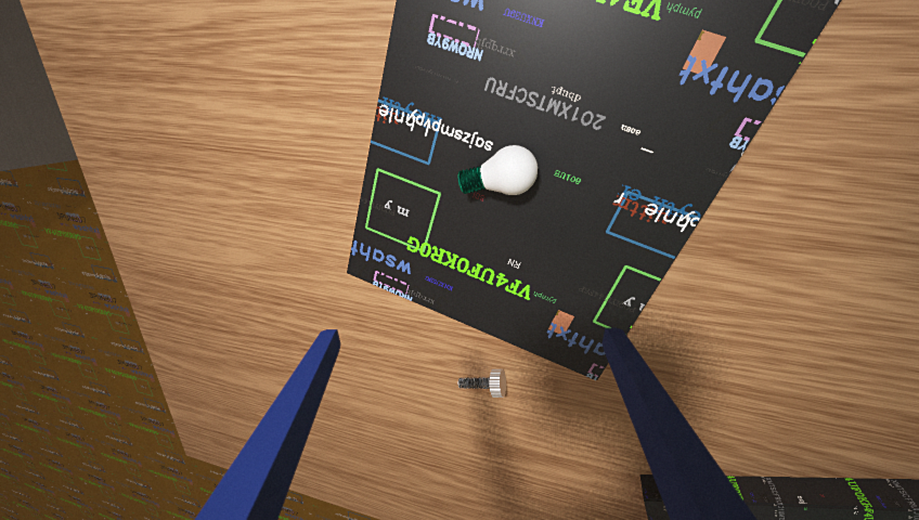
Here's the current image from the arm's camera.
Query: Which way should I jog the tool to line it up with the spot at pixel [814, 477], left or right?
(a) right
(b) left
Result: (a) right
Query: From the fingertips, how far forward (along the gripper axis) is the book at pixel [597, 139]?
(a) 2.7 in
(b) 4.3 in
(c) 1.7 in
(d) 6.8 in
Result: (b) 4.3 in
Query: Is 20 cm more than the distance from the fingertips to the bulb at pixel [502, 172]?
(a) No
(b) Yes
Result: (b) Yes
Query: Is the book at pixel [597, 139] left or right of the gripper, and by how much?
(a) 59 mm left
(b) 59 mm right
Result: (b) 59 mm right
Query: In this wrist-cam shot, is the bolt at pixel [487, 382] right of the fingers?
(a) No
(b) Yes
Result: (b) Yes
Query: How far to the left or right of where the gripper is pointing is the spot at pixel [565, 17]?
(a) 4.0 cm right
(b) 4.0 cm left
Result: (a) 4.0 cm right
